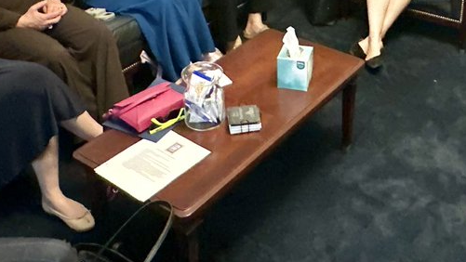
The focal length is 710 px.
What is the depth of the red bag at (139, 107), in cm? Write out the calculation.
Edges: (107, 122), (177, 86)
Real span ≈ 26.1 cm
Span in the image = √((177 − 107)² + (122 − 86)²) = 79 px
Distance from the camera = focal length × real span / span in the image = 710 × 26.1 / 79 = 234.6 cm
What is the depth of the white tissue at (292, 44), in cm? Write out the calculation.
Edges: (292, 26), (289, 58)
Real span ≈ 11.4 cm
Span in the image = √((292 − 289)² + (58 − 26)²) = 32 px
Distance from the camera = focal length × real span / span in the image = 710 × 11.4 / 32 = 252.9 cm
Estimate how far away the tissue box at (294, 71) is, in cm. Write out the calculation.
Edges: (300, 46), (299, 91)
Real span ≈ 16.4 cm
Span in the image = √((300 − 299)² + (91 − 46)²) = 45 px
Distance from the camera = focal length × real span / span in the image = 710 × 16.4 / 45 = 258.8 cm
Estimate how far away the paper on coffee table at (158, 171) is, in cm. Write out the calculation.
Edges: (93, 169), (209, 151)
Real span ≈ 35.3 cm
Span in the image = √((209 − 93)² + (169 − 151)²) = 117 px
Distance from the camera = focal length × real span / span in the image = 710 × 35.3 / 117 = 214.2 cm
